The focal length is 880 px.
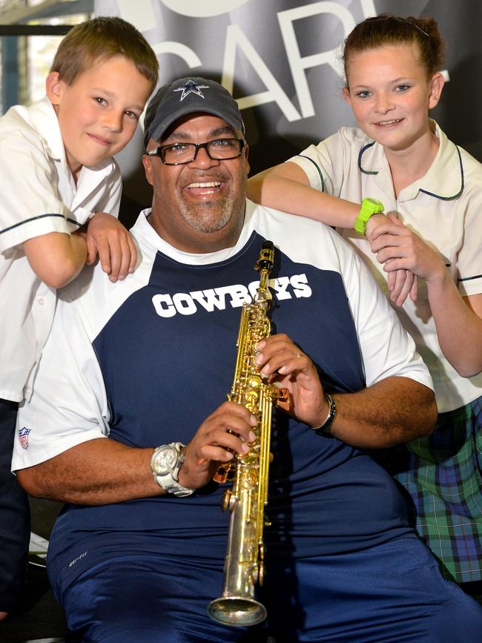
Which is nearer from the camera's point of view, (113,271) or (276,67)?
(113,271)

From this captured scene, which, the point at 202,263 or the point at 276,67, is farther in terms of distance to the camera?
the point at 276,67

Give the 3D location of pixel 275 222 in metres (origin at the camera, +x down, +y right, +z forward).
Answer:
(-0.27, 0.09, 2.43)

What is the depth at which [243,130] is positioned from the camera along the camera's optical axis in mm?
2385

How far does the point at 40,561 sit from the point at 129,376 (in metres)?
1.02

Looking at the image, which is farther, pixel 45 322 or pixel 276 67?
pixel 276 67

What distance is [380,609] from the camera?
201cm

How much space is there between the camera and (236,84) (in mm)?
2982

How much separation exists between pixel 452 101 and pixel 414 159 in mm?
512

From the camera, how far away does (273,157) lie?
3.03 m

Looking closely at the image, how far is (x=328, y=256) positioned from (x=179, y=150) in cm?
48

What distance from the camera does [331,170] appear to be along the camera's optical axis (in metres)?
2.70

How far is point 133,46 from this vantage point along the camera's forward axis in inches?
89.7

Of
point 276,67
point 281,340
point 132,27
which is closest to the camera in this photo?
point 281,340

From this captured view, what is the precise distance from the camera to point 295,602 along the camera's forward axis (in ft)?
6.73

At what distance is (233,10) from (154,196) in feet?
3.03

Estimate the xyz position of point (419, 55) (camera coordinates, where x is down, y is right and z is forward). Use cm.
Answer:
(-74, 50, 247)

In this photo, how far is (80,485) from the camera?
6.92 ft

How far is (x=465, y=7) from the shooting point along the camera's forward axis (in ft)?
9.64

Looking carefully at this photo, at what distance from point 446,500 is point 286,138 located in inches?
51.8

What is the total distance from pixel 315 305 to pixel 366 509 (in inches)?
20.8

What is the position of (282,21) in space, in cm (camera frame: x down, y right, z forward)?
(-101, 14, 296)

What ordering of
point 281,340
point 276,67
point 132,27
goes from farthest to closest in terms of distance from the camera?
point 276,67
point 132,27
point 281,340
